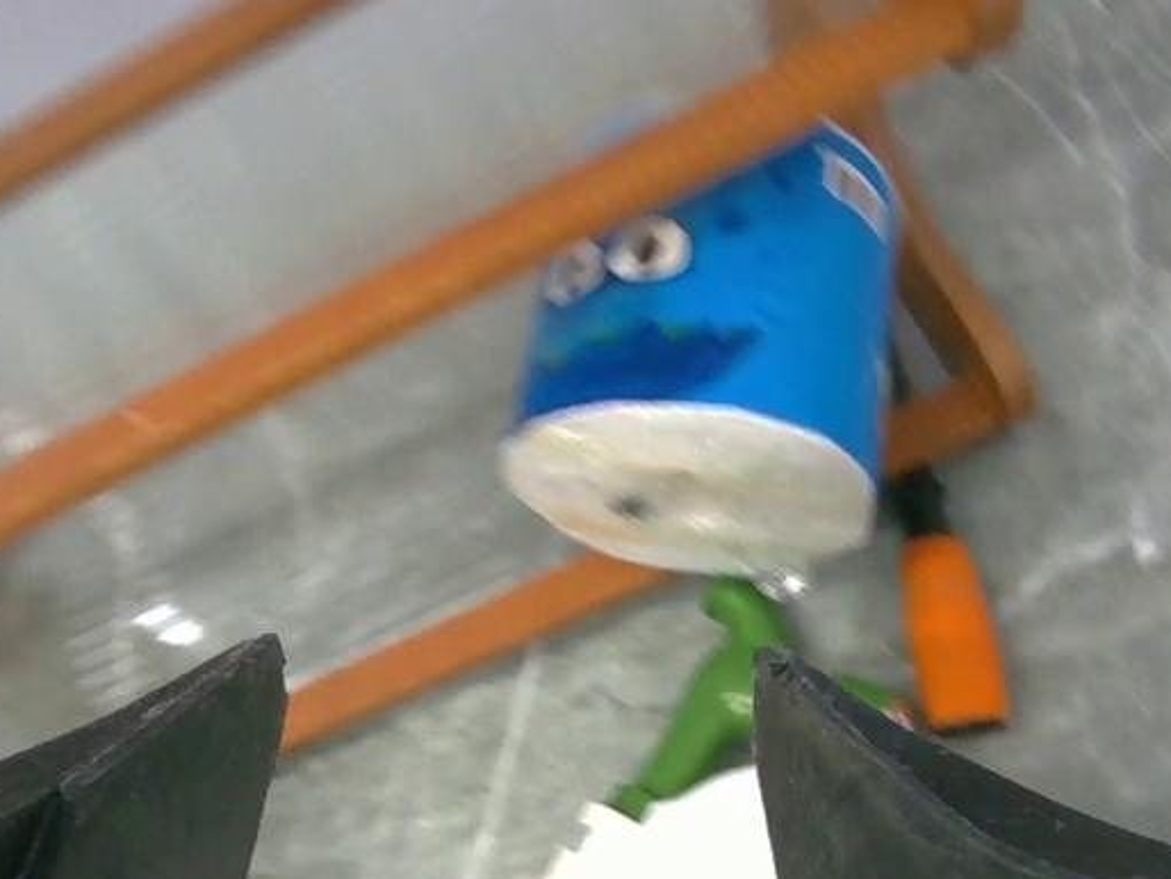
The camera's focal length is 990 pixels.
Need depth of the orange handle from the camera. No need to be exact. 314 millimeters
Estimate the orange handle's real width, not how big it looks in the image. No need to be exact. 27 millimeters
